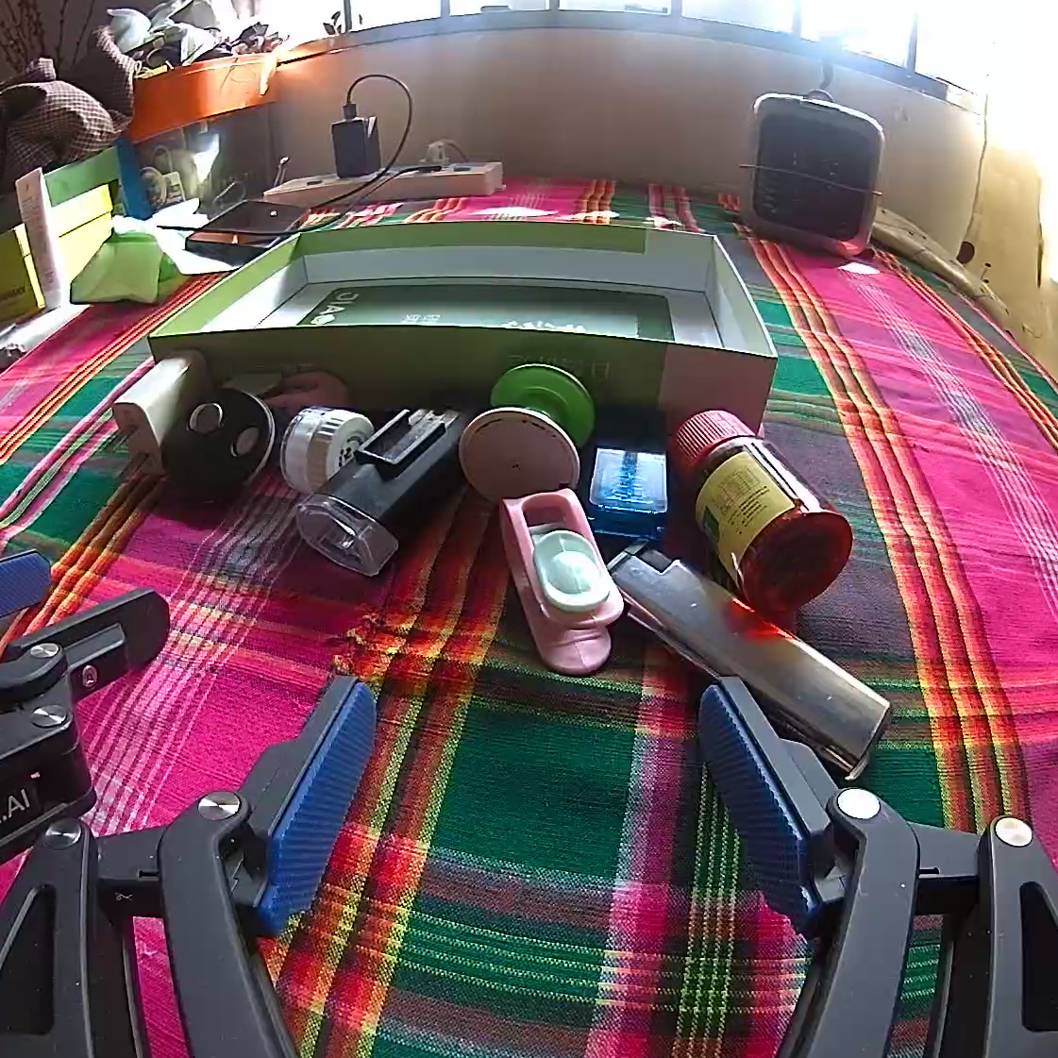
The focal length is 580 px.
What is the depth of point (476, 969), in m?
0.084
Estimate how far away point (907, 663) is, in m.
0.129
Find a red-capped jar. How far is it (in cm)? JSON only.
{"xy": [774, 535], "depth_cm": 12.4}
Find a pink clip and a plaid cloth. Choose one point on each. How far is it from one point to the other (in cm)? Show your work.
Pink clip: pixel (564, 646), depth ≈ 13.3 cm
Plaid cloth: pixel (538, 932), depth ≈ 9.0 cm
Gap in the image plane ≈ 4.8 cm
Depth gap = 13.3 - 9.0 = 4.3 cm
Straight-line distance = √(gap in the image plane² + depth gap²) = √(4.8² + 4.3²) = 6.4 cm
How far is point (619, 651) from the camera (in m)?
0.135
